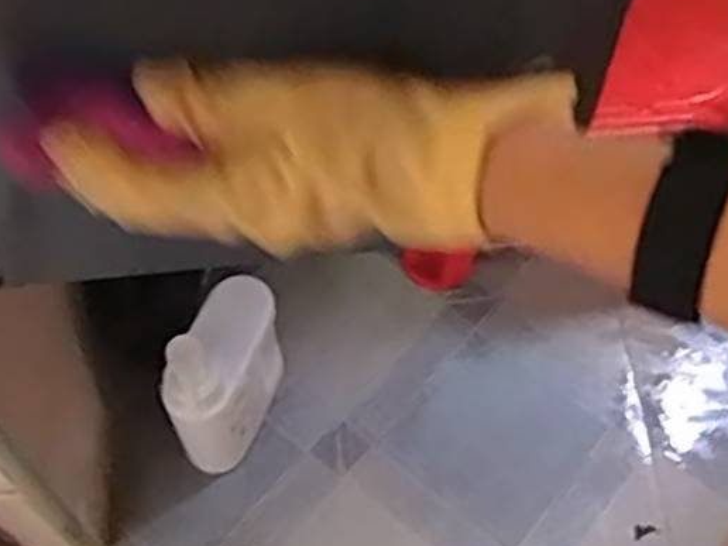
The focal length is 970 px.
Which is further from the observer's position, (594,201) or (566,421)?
(566,421)

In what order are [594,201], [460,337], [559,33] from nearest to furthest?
[594,201]
[559,33]
[460,337]

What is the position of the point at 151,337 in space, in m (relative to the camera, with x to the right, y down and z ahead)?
(-0.196, 0.060, 0.884)

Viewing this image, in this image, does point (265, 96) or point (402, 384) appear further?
point (402, 384)

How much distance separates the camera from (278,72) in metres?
0.357

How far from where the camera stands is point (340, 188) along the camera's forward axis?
14.27 inches

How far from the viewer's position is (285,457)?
3.156ft

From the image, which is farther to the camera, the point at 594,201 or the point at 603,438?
the point at 603,438

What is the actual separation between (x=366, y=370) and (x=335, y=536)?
0.174 m

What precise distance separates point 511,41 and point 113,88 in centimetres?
15.7

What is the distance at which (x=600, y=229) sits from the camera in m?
0.344

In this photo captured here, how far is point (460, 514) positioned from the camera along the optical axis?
93.4 cm

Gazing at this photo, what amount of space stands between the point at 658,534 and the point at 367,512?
0.277 meters

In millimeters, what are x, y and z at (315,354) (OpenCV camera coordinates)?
(-51, 86, 1006)

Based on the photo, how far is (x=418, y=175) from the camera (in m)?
0.353

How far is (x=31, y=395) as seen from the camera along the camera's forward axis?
0.693m

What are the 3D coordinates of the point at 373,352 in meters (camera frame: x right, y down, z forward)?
(0.010, 0.083, 1.010)

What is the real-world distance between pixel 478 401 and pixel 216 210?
66.0 centimetres

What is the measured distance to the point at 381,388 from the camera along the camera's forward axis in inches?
39.20

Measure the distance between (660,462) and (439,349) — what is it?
245 mm

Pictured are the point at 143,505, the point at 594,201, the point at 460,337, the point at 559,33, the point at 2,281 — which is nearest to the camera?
the point at 594,201

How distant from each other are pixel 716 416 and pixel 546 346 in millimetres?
178

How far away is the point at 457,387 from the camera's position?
0.994 m
